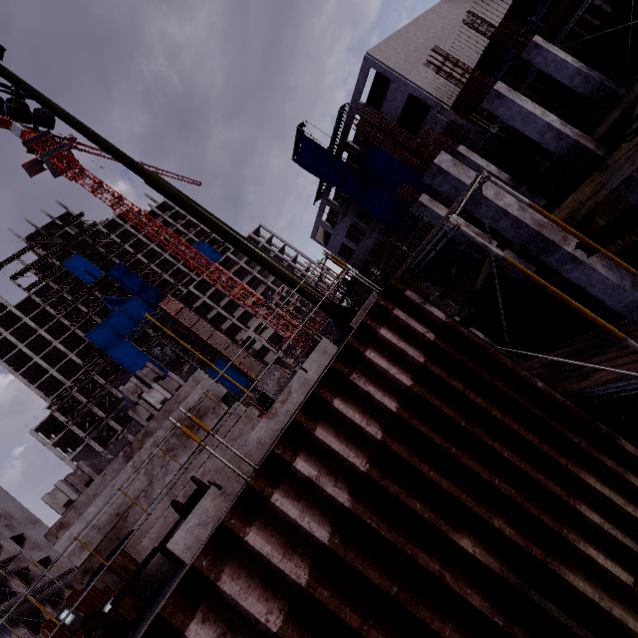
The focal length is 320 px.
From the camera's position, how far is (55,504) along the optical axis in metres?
6.06

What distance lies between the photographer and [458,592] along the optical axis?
13.6 ft

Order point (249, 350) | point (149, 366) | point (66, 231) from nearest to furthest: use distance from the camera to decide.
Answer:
1. point (149, 366)
2. point (249, 350)
3. point (66, 231)

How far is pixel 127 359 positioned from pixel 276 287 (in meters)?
32.9

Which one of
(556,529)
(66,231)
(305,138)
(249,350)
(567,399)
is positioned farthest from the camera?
(66,231)

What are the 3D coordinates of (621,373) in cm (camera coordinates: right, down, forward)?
(483, 87, 509)

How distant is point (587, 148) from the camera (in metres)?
10.2

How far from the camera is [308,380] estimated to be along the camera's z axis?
5.88 meters

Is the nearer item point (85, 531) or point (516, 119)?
point (85, 531)

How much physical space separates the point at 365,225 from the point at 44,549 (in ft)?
174

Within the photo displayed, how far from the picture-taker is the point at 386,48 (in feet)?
88.5

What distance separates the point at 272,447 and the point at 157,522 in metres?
3.64

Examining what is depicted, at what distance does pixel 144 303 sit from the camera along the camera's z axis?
67562 millimetres

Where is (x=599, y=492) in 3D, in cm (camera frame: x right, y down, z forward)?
(453, 281, 515)

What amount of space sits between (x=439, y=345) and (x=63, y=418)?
6895 centimetres

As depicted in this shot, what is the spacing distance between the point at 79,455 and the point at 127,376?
1450 centimetres

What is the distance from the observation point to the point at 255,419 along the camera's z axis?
7.61m

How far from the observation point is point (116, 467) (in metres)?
6.56

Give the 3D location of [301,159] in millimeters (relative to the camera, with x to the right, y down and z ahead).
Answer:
(-1919, -17602, 35094)

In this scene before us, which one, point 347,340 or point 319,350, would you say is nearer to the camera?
point 347,340

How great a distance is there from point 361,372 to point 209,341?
61172 mm

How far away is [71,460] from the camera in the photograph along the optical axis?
2093 inches

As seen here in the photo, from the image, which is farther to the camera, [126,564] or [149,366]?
[149,366]
